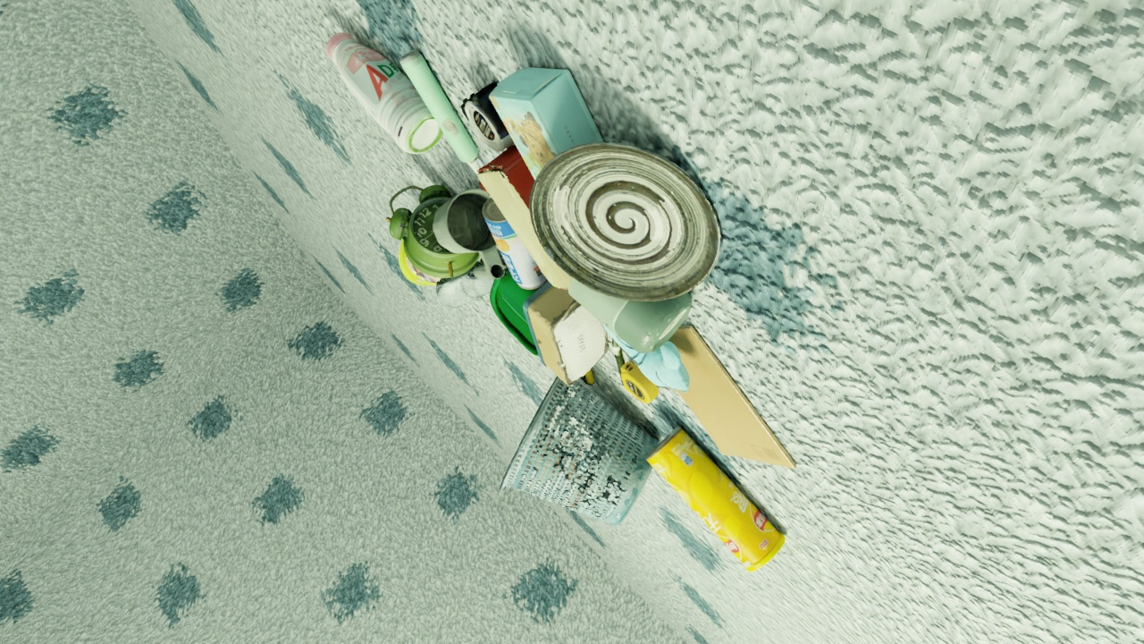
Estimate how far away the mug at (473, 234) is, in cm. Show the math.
Edge pixels: (473, 189), (493, 278)
Physical span ≈ 12.5 cm
Apparent span = √((493 − 473)² + (278 − 189)²) = 91 px
Focal length ≈ 820 px
Distance = focal length × physical span / apparent span = 820 × 12.5 / 91 = 112.6 cm
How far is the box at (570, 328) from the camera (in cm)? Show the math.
Edge pixels: (529, 299), (594, 365)
Physical span ≈ 12.4 cm
Apparent span = √((594 − 529)² + (365 − 299)²) = 93 px
Distance = focal length × physical span / apparent span = 820 × 12.4 / 93 = 109.3 cm
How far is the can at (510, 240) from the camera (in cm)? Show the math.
Edge pixels: (483, 204), (536, 289)
Physical span ≈ 12.9 cm
Apparent span = √((536 − 483)² + (289 − 204)²) = 100 px
Distance = focal length × physical span / apparent span = 820 × 12.9 / 100 = 105.8 cm
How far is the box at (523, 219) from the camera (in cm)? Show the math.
Edge pixels: (485, 166), (569, 286)
Physical span ≈ 16.2 cm
Apparent span = √((569 − 485)² + (286 − 166)²) = 146 px
Distance = focal length × physical span / apparent span = 820 × 16.2 / 146 = 91.0 cm
